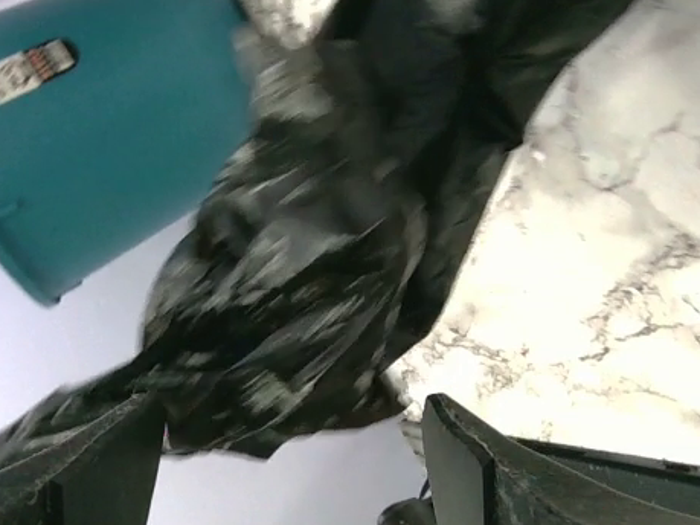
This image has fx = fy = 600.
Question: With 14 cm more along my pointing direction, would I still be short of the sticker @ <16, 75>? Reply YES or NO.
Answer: YES.

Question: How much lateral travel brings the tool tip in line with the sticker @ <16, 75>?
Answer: 8.3 in to the left.

